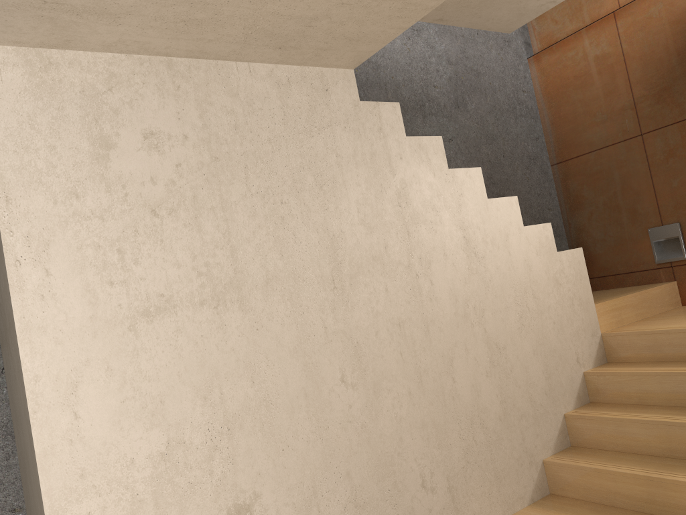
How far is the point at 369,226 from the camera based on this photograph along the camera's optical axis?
280 cm

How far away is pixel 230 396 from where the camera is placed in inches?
90.7

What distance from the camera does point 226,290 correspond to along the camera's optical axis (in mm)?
2363

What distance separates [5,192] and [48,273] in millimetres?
303

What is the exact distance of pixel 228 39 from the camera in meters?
2.34

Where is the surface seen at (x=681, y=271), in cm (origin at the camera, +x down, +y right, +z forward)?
(10, 238, 418)

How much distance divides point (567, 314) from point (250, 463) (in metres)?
2.11

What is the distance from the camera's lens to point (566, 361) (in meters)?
3.43

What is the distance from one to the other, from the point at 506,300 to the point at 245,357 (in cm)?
155

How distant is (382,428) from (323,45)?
5.59 feet

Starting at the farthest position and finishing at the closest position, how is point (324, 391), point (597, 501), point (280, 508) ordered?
point (597, 501)
point (324, 391)
point (280, 508)

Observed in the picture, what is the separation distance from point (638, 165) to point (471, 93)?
4.36ft

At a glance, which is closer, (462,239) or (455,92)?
(462,239)

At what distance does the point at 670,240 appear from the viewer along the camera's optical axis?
428 centimetres

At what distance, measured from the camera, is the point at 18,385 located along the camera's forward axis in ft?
6.96

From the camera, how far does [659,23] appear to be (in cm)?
410

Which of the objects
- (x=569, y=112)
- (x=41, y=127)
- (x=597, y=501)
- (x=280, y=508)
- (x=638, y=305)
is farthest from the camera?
(x=569, y=112)

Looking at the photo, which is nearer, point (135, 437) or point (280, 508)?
point (135, 437)

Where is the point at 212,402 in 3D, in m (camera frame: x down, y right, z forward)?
(0.55, -0.50, 2.26)

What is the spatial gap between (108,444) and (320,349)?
0.91 meters

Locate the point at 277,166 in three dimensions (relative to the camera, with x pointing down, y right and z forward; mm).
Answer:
(-394, -287, 2581)

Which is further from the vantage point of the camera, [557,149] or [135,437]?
[557,149]

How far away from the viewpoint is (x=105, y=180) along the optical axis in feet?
7.14
